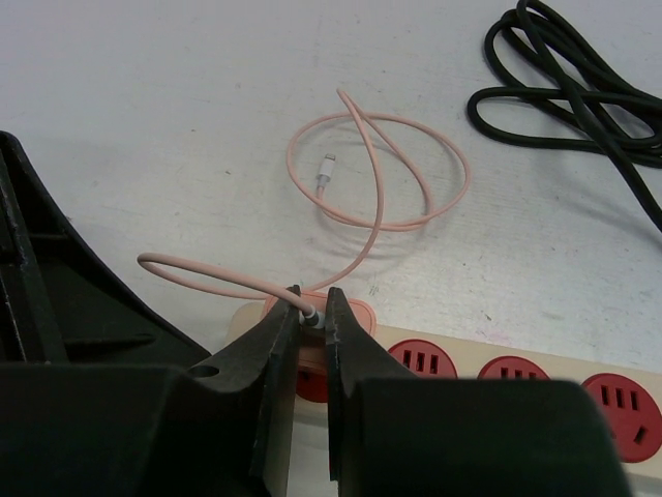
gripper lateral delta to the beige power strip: Right 70 millimetres.
